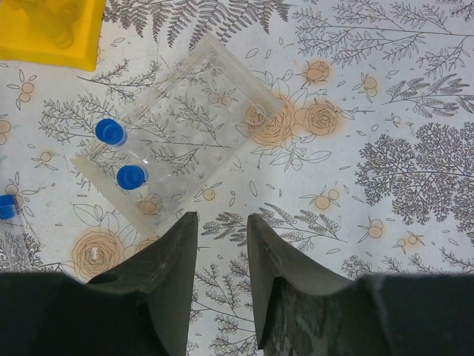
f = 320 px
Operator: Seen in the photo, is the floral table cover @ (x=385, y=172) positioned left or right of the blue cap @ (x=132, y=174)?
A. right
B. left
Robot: A. right
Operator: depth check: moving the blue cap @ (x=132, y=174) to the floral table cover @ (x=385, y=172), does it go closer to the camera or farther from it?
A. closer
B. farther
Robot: B. farther
